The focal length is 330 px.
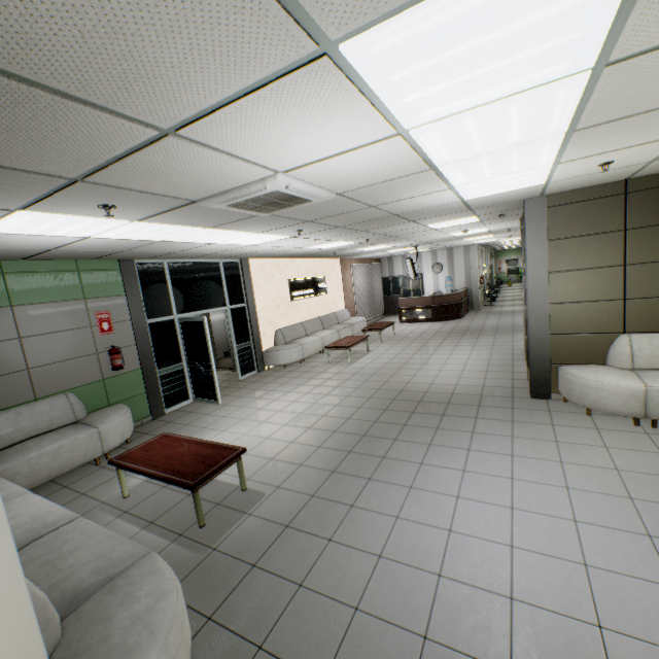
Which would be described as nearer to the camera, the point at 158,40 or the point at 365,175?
the point at 158,40

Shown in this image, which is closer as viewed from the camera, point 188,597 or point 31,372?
point 188,597

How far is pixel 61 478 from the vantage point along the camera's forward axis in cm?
489

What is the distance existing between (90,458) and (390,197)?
5752 millimetres

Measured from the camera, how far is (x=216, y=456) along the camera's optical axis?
3.88 m

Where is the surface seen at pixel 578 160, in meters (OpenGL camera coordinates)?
(2.50, 1.70, -3.31)

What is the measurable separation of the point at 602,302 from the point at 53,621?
22.2 ft

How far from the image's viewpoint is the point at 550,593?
2.37 meters

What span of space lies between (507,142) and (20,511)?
5.33 m

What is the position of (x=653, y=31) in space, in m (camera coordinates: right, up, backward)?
(1.39, 1.28, -1.42)

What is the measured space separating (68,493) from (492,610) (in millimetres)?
5146

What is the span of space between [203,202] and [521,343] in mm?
9230

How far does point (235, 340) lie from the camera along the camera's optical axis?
9000 millimetres

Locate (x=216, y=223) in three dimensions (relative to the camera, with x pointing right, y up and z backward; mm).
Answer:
(-1446, 1354, -4227)

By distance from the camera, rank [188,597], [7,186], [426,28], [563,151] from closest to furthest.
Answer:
[426,28], [7,186], [188,597], [563,151]

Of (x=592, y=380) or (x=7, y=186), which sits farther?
(x=592, y=380)

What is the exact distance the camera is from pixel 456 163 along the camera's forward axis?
293 centimetres

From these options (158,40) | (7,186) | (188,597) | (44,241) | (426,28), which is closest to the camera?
(158,40)

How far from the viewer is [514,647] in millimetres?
2074

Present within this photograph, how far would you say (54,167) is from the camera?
202cm

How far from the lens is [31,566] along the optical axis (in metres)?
2.38

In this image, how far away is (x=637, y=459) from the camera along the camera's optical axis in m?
3.72

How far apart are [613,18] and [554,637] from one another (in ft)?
10.9
